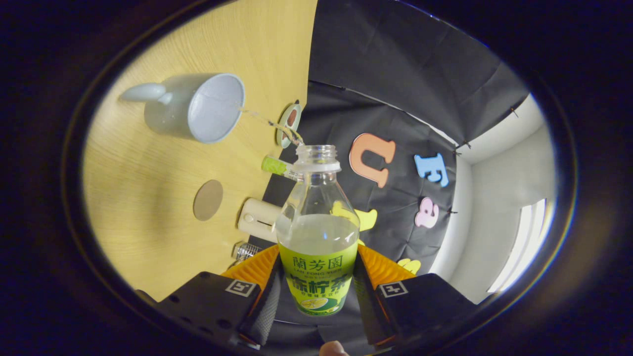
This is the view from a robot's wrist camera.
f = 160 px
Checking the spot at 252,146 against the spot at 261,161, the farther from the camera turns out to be the spot at 261,161.
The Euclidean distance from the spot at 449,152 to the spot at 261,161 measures one hundred forty-six centimetres.
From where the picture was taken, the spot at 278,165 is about fifty-seven centimetres away.
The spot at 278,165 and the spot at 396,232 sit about eighty-six centimetres from each other.
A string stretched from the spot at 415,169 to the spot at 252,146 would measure one hundred centimetres.
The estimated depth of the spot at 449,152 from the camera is one hundred four centimetres.
